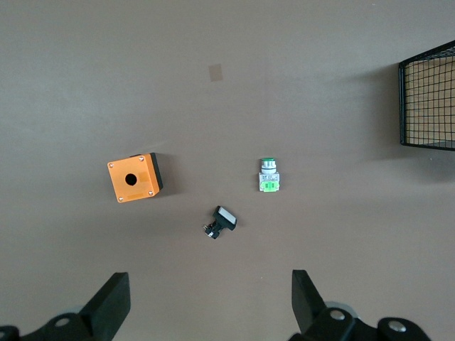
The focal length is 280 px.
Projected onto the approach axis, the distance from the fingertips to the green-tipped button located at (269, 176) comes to 14.4 inches.
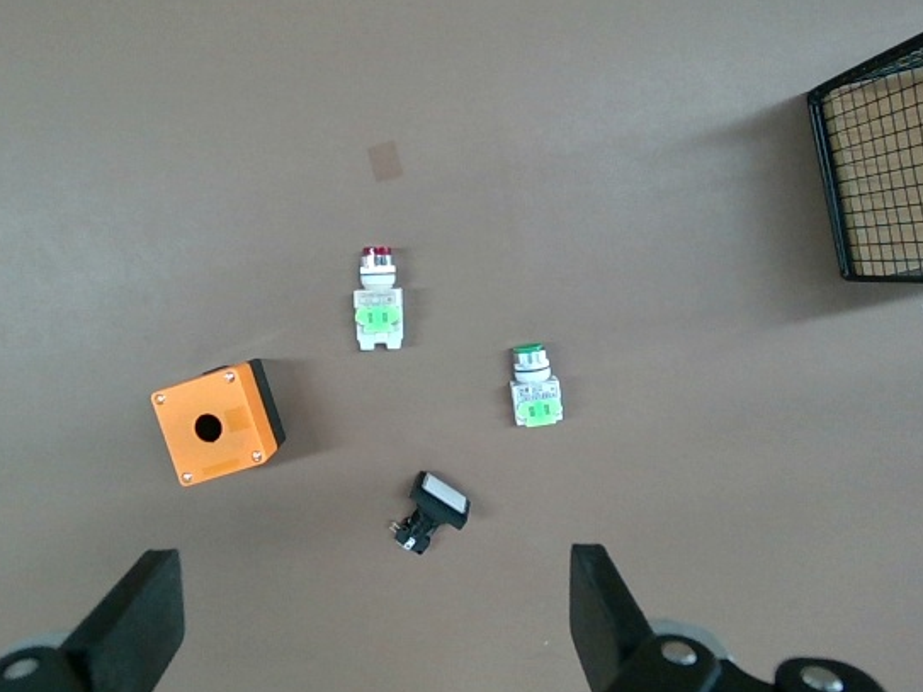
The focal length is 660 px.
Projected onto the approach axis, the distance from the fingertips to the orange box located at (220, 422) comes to 13.4 inches.
